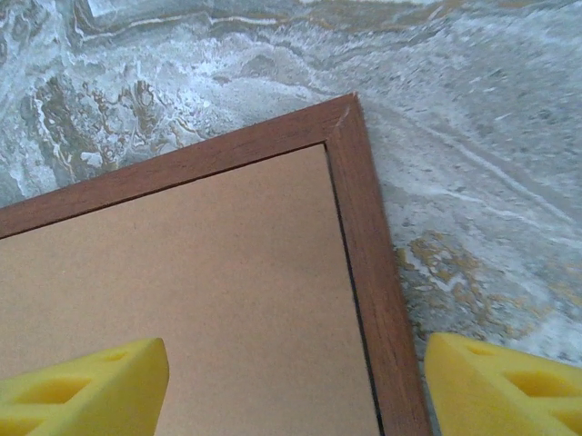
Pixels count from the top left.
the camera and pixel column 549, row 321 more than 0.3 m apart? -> nope
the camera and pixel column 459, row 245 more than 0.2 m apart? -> nope
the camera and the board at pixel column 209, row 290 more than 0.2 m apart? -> nope
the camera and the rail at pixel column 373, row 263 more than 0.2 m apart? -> nope
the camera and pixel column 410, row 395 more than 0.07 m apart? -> yep
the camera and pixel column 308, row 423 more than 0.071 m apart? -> yep
